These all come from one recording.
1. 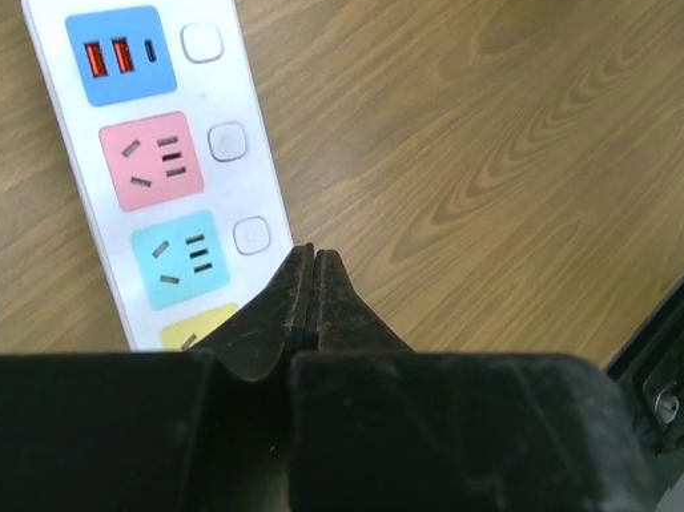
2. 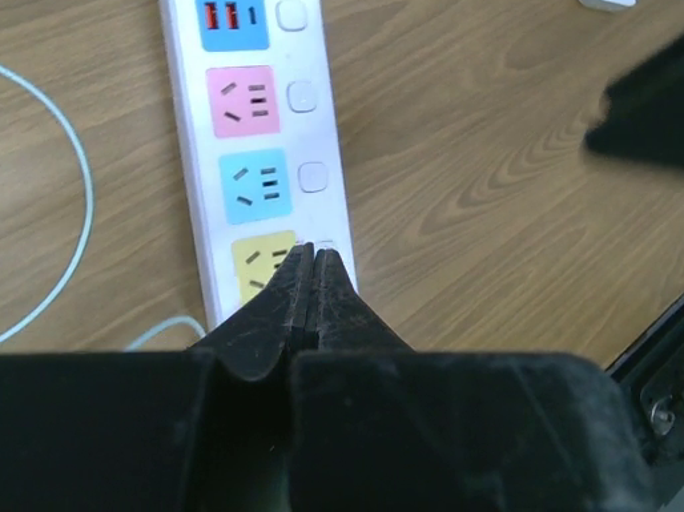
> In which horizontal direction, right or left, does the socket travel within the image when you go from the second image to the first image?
Left.
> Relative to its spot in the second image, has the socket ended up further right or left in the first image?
Left.
